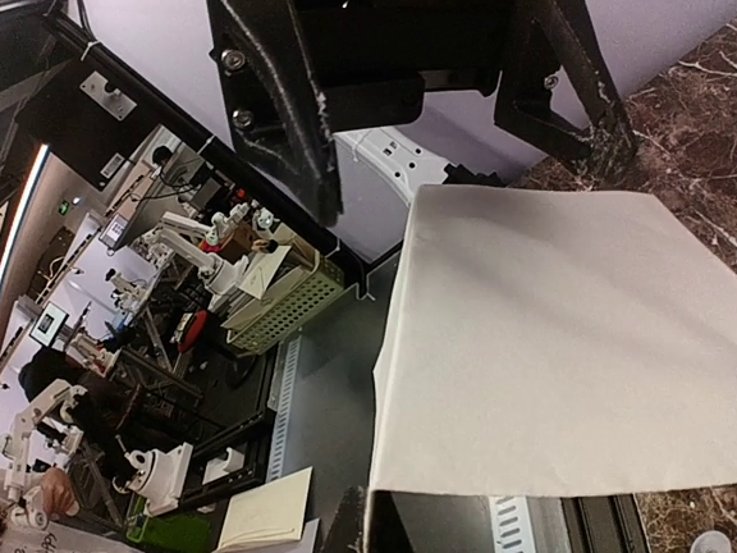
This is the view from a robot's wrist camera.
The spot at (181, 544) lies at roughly 1.76 meters from the camera.
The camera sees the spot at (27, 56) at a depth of 2.66 meters.
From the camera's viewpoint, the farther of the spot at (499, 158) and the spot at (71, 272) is the spot at (71, 272).
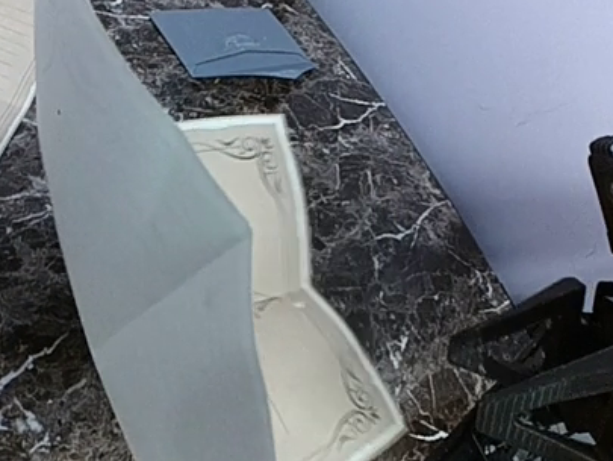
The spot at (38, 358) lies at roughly 0.31 meters from the camera.
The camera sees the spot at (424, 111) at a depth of 0.81 meters.
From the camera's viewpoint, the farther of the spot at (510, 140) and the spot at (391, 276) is the spot at (510, 140).
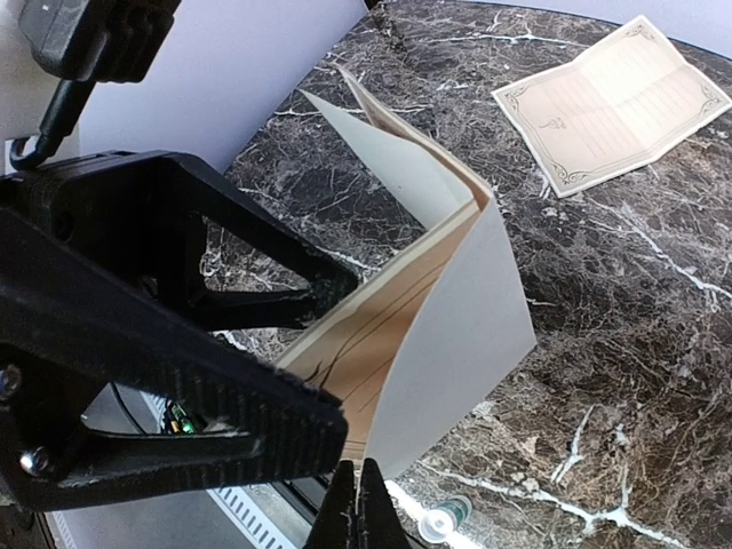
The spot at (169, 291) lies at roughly 0.13 meters from the camera.
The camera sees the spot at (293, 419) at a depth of 0.06 meters.
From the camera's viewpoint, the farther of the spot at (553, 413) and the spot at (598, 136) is the spot at (598, 136).
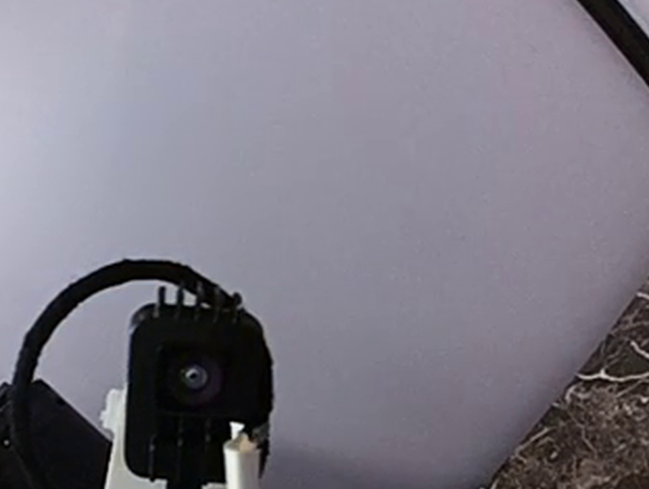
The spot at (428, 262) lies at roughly 0.75 meters from the camera.
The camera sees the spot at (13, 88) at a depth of 0.65 meters.
